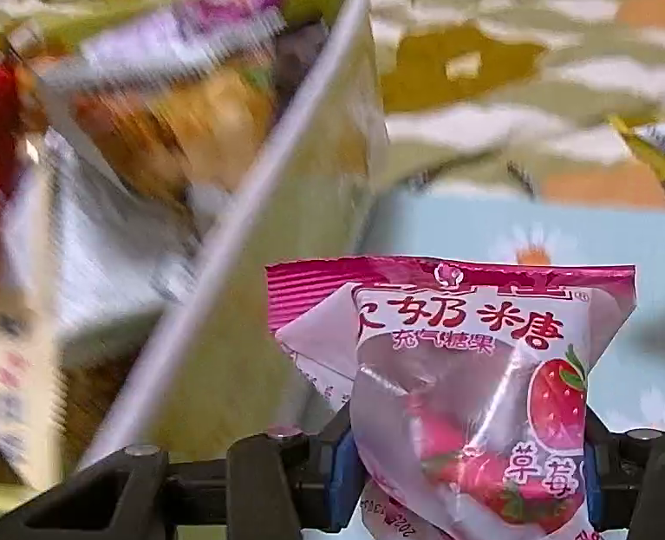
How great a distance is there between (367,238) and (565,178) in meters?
0.34

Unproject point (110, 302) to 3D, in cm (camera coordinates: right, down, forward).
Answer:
(-7.4, 1.1, 20.7)

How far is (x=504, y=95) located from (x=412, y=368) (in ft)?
2.13

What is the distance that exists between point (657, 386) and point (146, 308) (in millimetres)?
213

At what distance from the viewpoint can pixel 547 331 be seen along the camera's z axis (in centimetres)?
12.2

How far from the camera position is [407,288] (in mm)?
134

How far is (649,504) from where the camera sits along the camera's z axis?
7.6 cm

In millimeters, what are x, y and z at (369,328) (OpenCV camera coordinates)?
(8, 12, 134)

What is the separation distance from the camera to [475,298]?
0.13 metres

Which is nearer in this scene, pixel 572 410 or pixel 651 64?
pixel 572 410

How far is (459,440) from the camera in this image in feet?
0.39

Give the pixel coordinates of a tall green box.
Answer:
(269, 250)

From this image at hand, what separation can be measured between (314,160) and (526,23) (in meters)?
0.70

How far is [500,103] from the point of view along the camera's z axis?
697 millimetres

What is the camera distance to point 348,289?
0.458 feet

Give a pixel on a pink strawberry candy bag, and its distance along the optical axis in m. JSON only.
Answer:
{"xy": [476, 380], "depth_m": 0.122}

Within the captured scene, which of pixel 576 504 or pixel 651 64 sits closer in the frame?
pixel 576 504

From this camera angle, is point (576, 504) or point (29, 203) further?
point (29, 203)

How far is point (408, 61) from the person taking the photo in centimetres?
81.9
